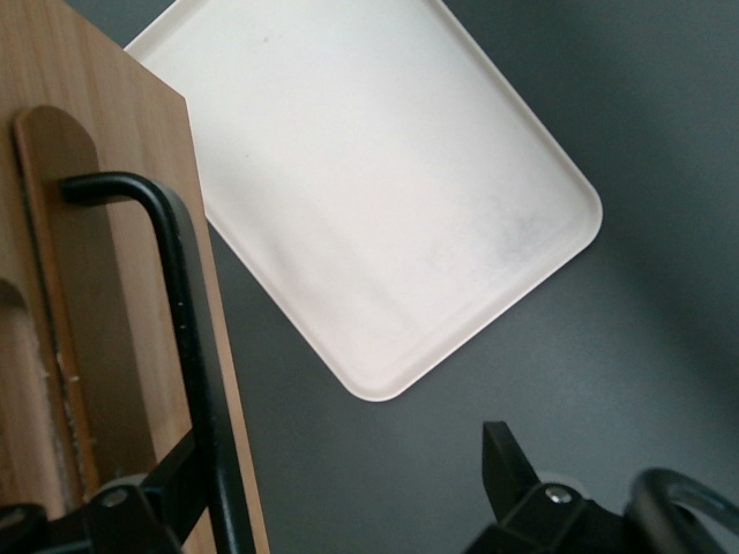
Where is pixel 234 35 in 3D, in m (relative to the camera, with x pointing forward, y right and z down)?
(0.381, -0.121, -0.209)

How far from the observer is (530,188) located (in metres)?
0.377

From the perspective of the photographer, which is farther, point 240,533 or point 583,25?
point 583,25

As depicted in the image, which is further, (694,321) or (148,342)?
(694,321)

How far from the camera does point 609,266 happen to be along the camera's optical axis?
37.7 cm

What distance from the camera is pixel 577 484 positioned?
1.286 feet

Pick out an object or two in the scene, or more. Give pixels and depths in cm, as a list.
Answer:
- handle [191, 311]: 12.3 cm

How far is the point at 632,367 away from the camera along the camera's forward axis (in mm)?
382

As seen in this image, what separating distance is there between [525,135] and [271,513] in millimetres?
406

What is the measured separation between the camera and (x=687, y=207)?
14.59 inches

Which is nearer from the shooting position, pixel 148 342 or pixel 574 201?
pixel 148 342

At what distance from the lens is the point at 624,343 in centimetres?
38.1

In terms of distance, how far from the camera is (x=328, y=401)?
0.398 m

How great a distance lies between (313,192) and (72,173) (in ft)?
0.846

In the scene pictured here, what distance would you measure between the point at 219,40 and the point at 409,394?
1.148 feet

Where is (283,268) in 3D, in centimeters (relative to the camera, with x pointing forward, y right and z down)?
(39.1, -8.1, -0.8)

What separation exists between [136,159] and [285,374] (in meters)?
0.262

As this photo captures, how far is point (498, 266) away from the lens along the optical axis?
15.06 inches
